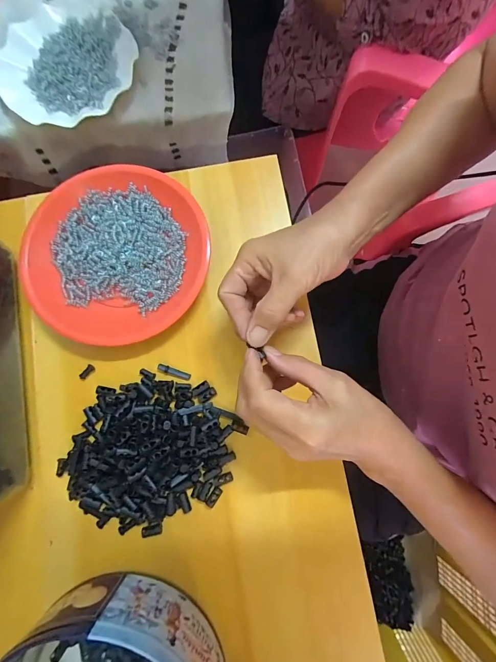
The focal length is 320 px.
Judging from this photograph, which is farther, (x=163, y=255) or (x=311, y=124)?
(x=311, y=124)

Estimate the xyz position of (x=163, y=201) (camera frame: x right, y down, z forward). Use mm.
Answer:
(-95, -145, 363)

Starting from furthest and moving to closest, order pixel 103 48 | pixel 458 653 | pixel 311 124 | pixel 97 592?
pixel 458 653
pixel 311 124
pixel 103 48
pixel 97 592

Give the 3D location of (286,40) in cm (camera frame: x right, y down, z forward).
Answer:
(6.3, -47.7, 53.3)

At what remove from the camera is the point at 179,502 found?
31.5 cm

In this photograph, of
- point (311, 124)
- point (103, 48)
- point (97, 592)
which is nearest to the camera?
point (97, 592)

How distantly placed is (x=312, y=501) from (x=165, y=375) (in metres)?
0.194

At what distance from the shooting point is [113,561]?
0.305 metres

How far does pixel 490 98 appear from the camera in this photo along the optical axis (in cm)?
27.6

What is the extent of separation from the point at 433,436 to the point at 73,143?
602 millimetres

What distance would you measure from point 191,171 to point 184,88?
0.155 metres

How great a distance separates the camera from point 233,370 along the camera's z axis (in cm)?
35.7

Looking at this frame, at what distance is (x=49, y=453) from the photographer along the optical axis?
32.6 centimetres

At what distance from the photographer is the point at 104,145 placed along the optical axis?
46.9cm

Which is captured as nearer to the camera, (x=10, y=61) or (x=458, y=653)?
(x=10, y=61)

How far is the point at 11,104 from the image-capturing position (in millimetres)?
422

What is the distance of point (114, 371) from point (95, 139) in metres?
0.342

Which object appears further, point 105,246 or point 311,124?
point 311,124

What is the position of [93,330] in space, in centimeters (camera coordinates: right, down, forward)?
(-15.9, 0.0, 33.3)

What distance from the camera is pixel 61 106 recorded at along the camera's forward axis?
42.6 cm

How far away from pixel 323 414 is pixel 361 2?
0.521m

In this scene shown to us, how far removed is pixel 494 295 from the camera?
0.659 feet

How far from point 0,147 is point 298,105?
456mm
